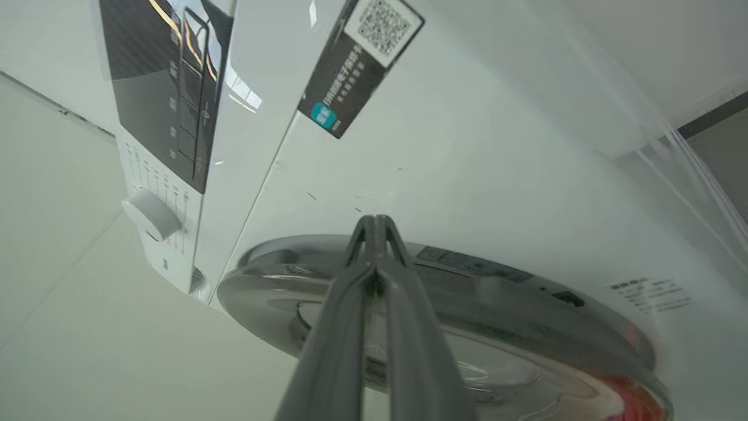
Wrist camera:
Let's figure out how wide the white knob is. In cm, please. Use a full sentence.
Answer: The breadth of the white knob is about 5.5cm.
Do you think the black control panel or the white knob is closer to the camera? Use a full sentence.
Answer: Looking at the black control panel and the white knob, what sits nearer the lens is the black control panel.
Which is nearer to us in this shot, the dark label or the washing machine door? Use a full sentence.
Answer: Comparing the dark label with the washing machine door, the nearer to the camera is the dark label.
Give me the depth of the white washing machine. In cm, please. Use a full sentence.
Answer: Seen from the camera, the white washing machine lies at a depth of 15.2cm.
